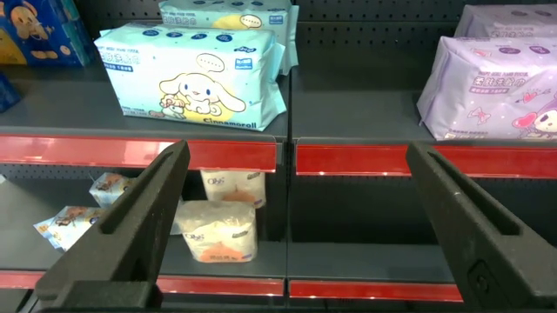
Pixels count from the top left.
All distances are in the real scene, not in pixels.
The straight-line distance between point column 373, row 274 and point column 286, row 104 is 46.8 centimeters.
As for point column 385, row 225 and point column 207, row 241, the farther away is point column 385, row 225.
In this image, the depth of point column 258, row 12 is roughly 42.7 centimeters.
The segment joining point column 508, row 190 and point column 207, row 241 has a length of 84.0 centimeters.
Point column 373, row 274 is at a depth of 66.0 centimeters.
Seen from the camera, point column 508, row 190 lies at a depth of 81.4 centimeters.
